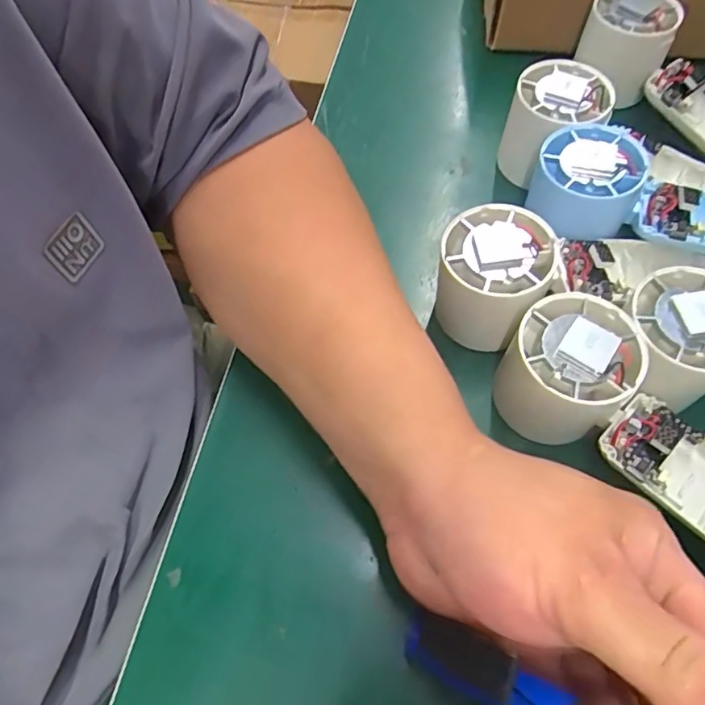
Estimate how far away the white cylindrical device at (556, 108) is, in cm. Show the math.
Edge pixels: (498, 169), (608, 79)
Actual span ~ 8.5 cm
Apparent span = sqrt((608 - 498)**2 + (169 - 79)**2) = 142 px
Focal length ~ 550 px
Depth = focal length * actual span / apparent span = 550 * 8.5 / 142 = 32.9 cm
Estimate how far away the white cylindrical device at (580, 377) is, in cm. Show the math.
Edge pixels: (497, 368), (648, 368)
Actual span ~ 7.0 cm
Apparent span = 648 - 497 = 151 px
Depth = focal length * actual span / apparent span = 550 * 7.0 / 151 = 25.5 cm
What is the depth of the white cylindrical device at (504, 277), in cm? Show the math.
Edge pixels: (496, 203), (496, 352)
Actual span ~ 7.5 cm
Apparent span = 352 - 203 = 149 px
Depth = focal length * actual span / apparent span = 550 * 7.5 / 149 = 27.7 cm
